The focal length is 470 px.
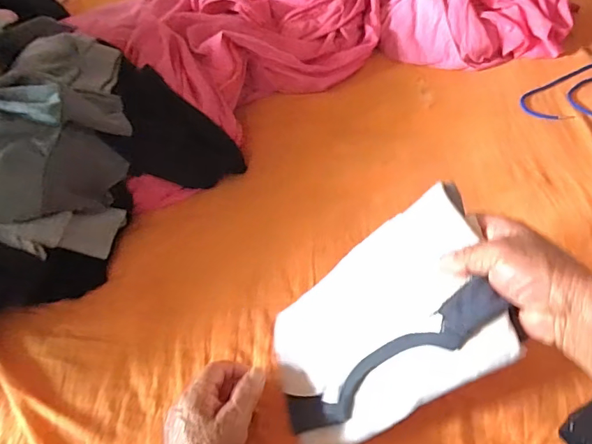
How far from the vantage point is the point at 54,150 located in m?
0.580

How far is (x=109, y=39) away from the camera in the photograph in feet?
2.982

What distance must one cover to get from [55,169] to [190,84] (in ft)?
0.722

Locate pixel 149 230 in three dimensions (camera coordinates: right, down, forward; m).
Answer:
(-0.186, 0.010, 0.659)

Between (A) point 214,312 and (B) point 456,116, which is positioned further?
(B) point 456,116

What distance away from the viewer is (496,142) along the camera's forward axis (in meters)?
0.633

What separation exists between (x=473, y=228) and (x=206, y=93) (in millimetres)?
480

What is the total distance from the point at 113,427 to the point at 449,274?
0.359 m

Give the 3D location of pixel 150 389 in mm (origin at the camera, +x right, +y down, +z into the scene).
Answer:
(-141, 168, 508)

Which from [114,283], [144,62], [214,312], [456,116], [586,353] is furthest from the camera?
[144,62]

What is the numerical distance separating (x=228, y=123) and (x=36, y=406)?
40.7 centimetres

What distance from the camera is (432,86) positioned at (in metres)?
0.747

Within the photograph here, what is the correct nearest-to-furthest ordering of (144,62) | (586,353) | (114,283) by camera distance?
(586,353) < (114,283) < (144,62)

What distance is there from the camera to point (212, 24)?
2.544 feet

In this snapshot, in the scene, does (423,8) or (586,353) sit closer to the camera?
(586,353)

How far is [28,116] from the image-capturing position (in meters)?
0.576

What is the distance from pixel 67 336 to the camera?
57.2 cm

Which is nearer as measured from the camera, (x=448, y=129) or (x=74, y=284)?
(x=74, y=284)

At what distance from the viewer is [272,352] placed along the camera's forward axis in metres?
0.504

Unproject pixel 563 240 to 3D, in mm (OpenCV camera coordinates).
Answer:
(312, 22, 508)

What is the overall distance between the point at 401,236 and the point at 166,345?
0.292 metres

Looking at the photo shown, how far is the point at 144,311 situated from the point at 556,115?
0.615 metres

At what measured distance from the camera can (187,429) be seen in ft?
1.316
